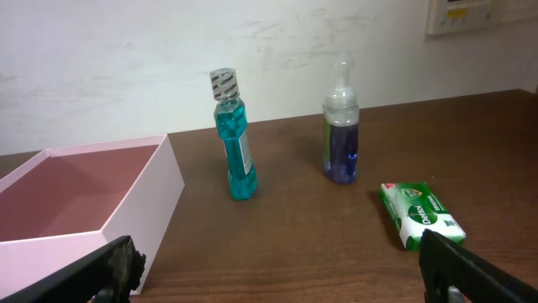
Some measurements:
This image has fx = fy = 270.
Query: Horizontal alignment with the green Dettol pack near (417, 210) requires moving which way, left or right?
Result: Hmm, right.
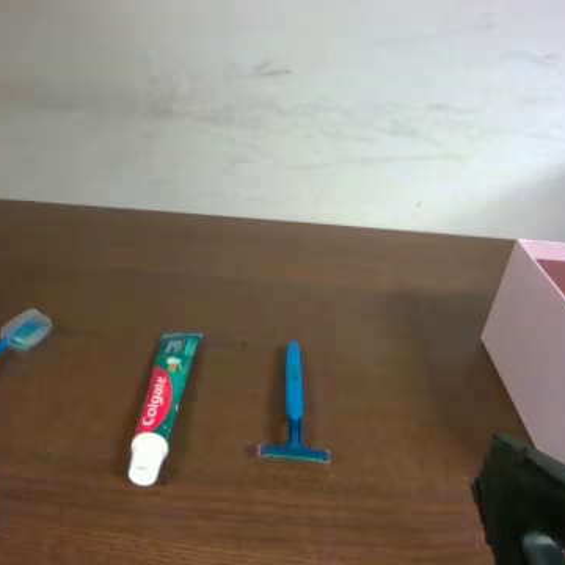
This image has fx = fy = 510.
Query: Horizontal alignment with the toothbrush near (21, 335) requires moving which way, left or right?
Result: Hmm, left.
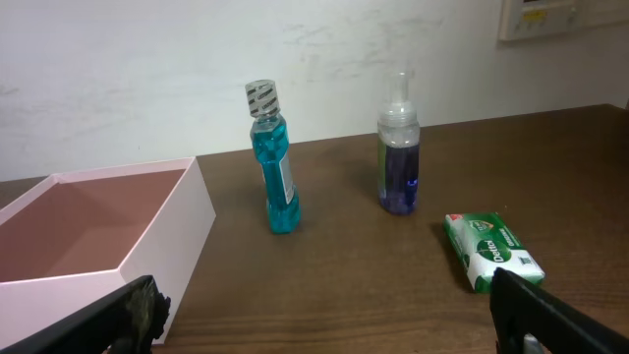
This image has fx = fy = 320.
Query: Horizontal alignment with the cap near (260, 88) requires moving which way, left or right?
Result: Hmm, left.
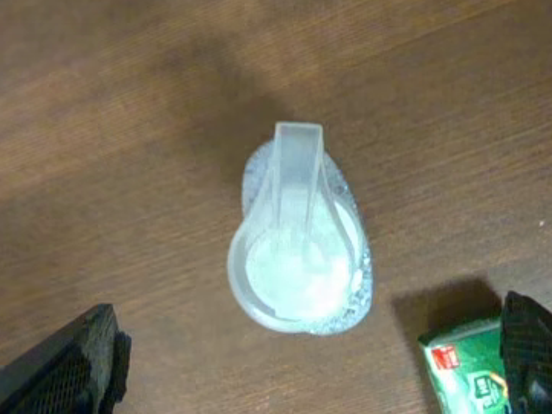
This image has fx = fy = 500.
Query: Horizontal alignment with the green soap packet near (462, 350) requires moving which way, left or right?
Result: Hmm, right.
